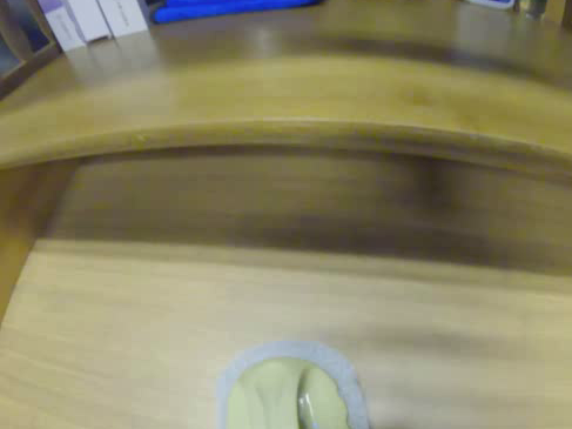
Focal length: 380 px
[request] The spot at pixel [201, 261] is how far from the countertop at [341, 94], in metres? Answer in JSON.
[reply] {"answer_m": 0.155}
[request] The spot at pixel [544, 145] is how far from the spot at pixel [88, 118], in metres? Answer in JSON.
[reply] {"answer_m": 0.201}
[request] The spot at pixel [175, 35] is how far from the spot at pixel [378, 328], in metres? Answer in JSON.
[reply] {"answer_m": 0.269}
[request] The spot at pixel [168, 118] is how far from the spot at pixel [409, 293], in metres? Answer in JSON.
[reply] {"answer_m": 0.169}
